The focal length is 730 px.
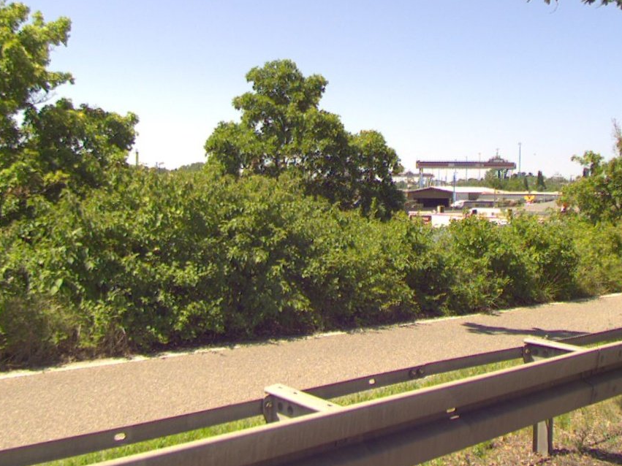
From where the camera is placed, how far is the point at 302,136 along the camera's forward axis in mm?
15583

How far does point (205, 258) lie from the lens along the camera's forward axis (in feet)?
23.5

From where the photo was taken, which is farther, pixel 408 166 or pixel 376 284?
pixel 408 166

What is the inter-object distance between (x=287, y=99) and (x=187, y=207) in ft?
32.6

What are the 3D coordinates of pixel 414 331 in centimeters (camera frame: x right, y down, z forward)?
(113, 105, 812)

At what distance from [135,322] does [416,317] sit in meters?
3.81

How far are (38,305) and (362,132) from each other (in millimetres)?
12912

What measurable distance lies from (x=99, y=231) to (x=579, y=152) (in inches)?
842

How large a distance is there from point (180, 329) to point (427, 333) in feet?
9.31

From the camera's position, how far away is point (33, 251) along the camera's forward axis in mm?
6939

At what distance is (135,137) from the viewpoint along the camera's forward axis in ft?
33.6

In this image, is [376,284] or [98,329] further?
[376,284]

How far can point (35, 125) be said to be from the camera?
928cm

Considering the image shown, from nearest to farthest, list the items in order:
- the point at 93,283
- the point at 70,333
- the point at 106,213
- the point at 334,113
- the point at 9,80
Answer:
the point at 70,333 < the point at 93,283 < the point at 106,213 < the point at 9,80 < the point at 334,113

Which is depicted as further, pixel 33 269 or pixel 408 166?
pixel 408 166

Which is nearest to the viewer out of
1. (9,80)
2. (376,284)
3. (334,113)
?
(9,80)

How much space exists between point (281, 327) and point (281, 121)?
9900mm

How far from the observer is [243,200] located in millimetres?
8180

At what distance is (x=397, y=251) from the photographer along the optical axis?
9440mm

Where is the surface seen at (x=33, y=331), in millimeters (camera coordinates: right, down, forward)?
(-2302, 792, 5939)

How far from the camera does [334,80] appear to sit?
56.9 feet

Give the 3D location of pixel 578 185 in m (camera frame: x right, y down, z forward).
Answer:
(8.67, -1.48, 24.00)

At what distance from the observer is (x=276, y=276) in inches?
310
